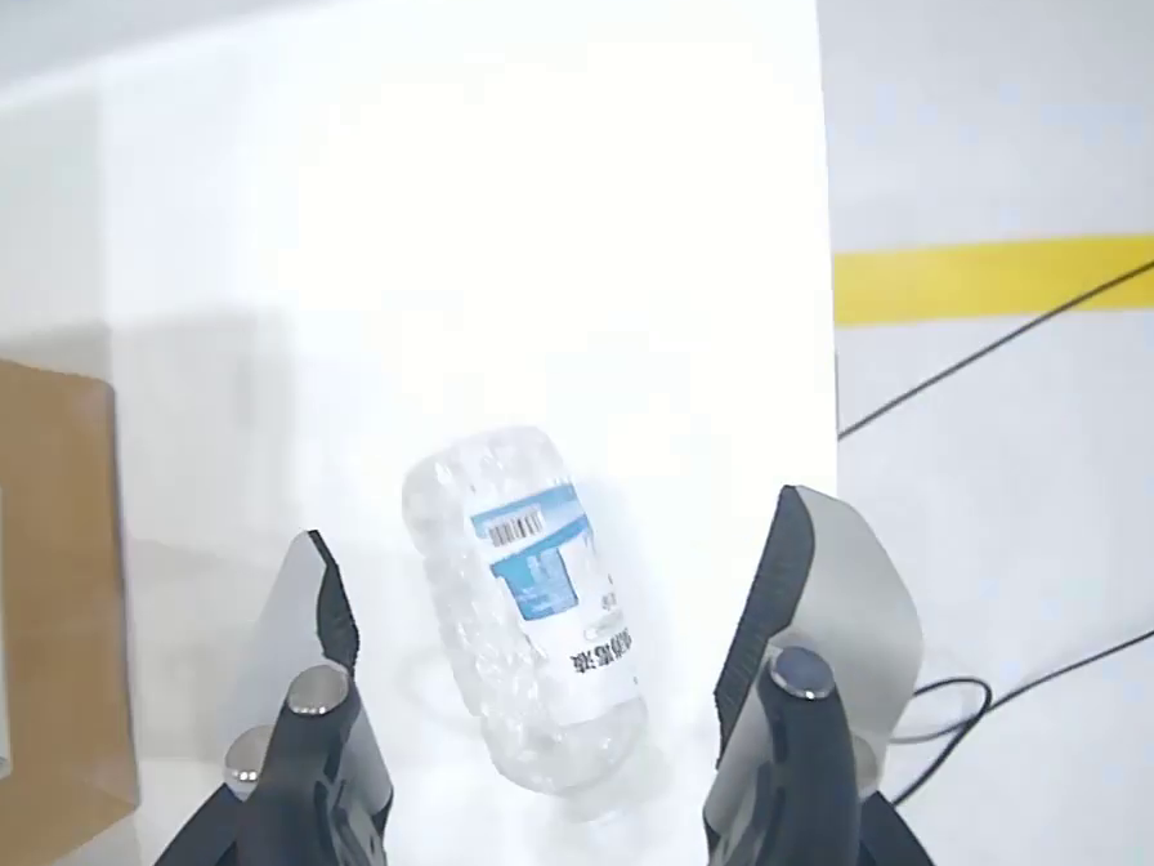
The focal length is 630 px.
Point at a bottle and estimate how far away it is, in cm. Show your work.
Location: (532, 625)
Endpoints: (463, 439), (590, 782)
Size in the image = √((590 - 463)² + (782 - 439)²) = 366 px
Real size ≈ 14.5 cm
Depth = focal length × real size / size in the image = 630 × 14.5 / 366 = 25.0 cm
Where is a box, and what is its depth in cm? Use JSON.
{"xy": [28, 824], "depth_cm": 26.9}
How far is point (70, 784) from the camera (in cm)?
29.1
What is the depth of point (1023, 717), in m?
0.815
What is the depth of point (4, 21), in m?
1.007
